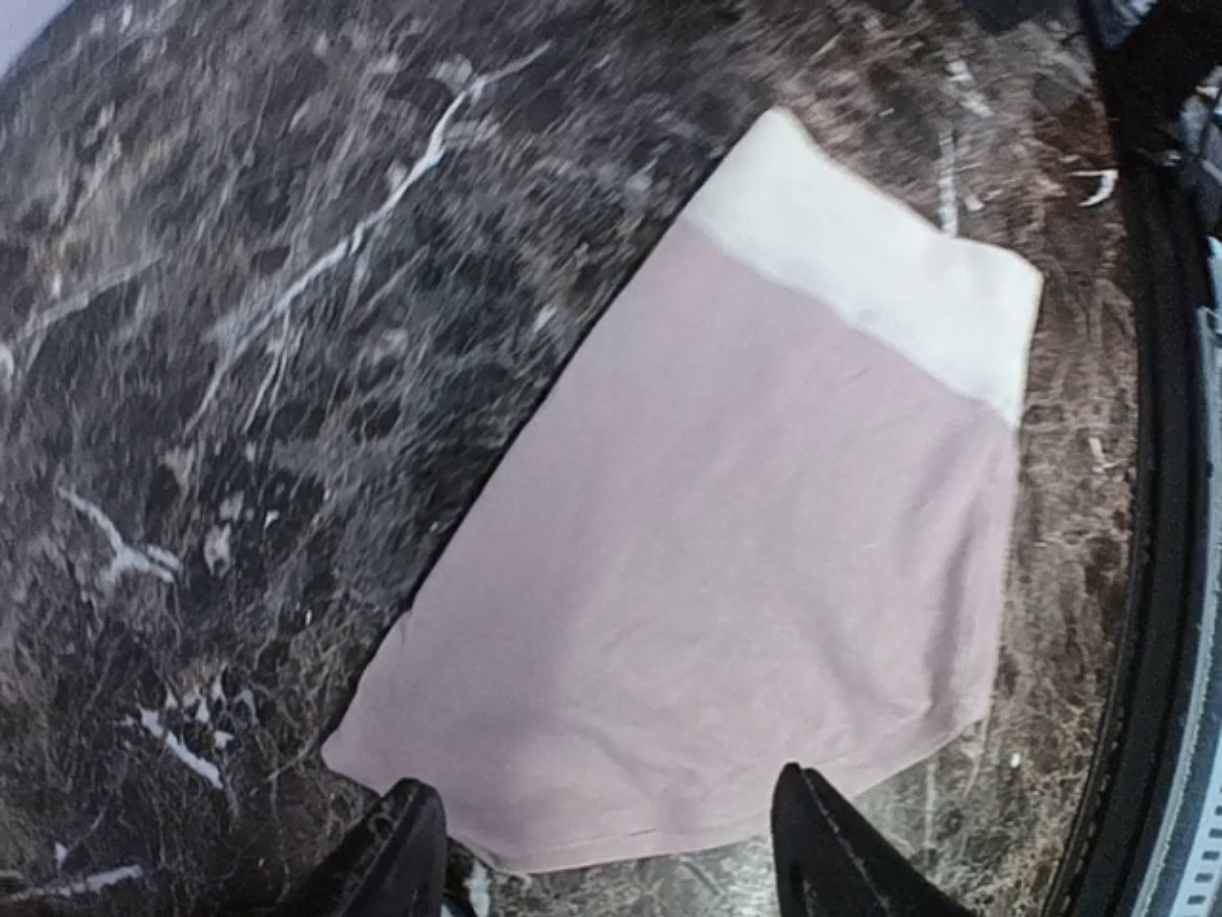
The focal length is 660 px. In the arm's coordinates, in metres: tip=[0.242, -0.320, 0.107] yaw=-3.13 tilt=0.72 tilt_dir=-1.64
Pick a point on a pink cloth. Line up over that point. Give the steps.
Pink cloth: pixel (722, 572)
Going straight down, the gripper lands at: (585, 736)
Offset right in the picture ≈ 0.044 m
Offset up in the picture ≈ 0.049 m
Picture right, in the arm's axes = (cos(yaw), sin(yaw)) = (cos(-3.13), sin(-3.13)) = (-1.000, -0.012)
Picture up, in the arm's axes = (-sin(yaw), cos(yaw)) = (0.012, -1.000)
Move = offset right · picture right + offset up · picture up = 0.044 · (-1.000, -0.012) + 0.049 · (0.012, -1.000) = (-0.043, -0.050) m
New position = tip + move = (0.242, -0.320) + (-0.043, -0.050) = (0.199, -0.370) m
Length of the move = √((-0.043)² + (-0.050)²) = 0.066 m
Lined up already (within 0.02 m)? 0.066 ≥ 0.02, so no
